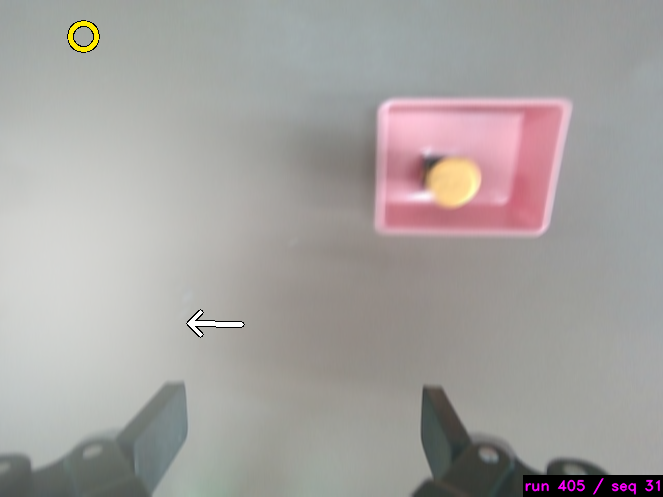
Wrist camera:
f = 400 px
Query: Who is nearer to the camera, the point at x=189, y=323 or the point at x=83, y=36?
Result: point at x=83, y=36
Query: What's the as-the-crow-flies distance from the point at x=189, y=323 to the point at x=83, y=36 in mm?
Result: 311
